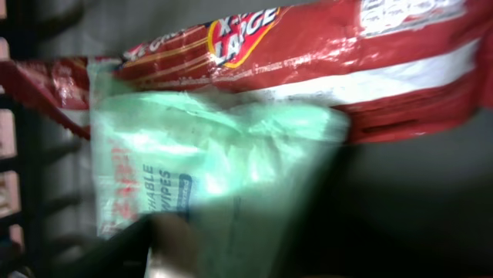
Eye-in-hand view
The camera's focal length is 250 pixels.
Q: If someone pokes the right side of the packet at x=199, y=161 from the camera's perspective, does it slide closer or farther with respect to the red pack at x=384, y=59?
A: farther
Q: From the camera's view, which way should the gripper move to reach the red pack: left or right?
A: right
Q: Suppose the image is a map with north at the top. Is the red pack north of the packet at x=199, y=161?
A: yes
